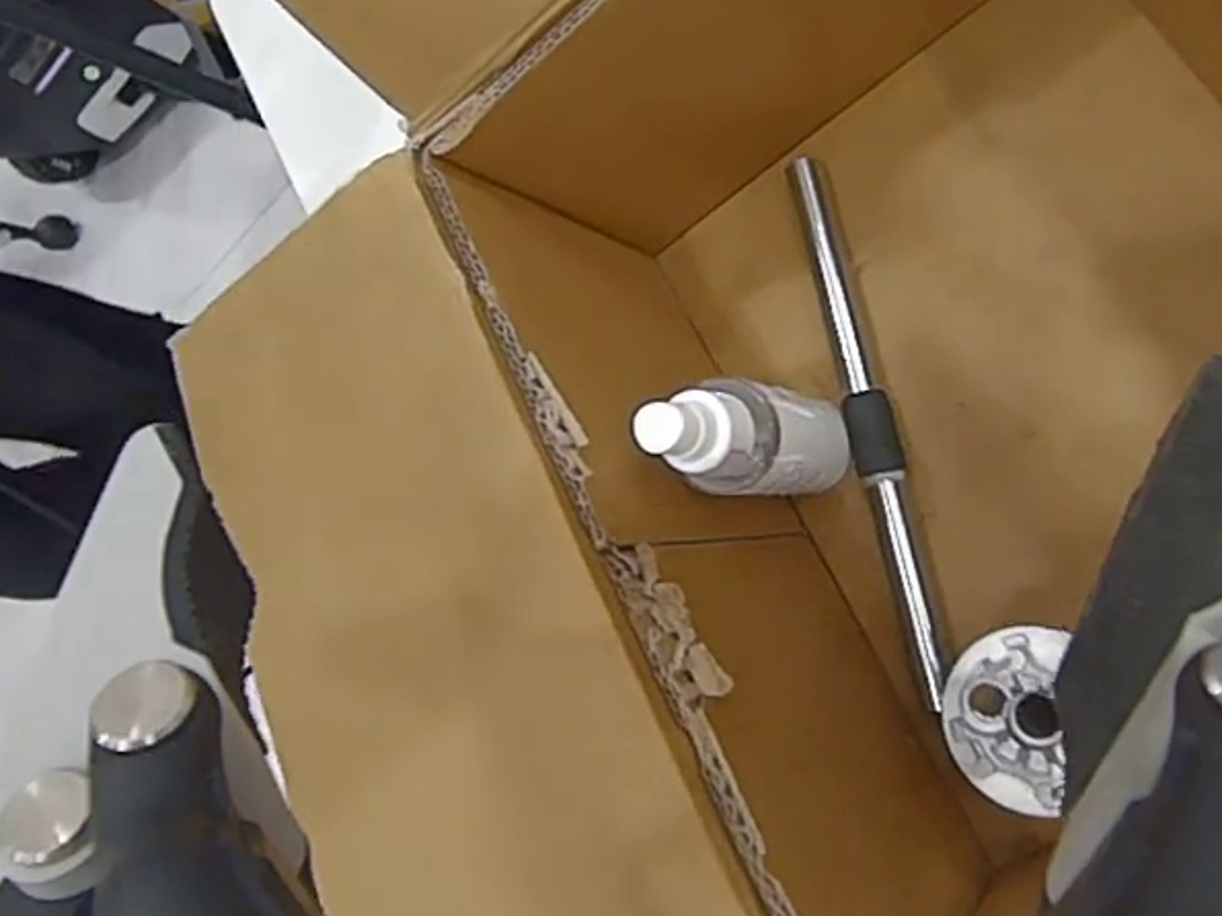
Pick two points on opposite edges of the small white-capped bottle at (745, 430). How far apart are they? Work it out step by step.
Physical size ≈ 3.9 cm
Edge pixels: (745, 380), (745, 498)
Apparent size = 498 - 380 = 118 px
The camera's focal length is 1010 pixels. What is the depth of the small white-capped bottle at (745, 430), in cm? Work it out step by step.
Distance = focal length × physical size / apparent size = 1010 × 3.9 / 118 = 33.4 cm
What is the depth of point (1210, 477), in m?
0.093
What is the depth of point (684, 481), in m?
0.341
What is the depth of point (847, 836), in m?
0.291
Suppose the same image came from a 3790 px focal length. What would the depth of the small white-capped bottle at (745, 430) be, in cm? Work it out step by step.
Distance = focal length × physical size / apparent size = 3790 × 3.9 / 118 = 125.3 cm
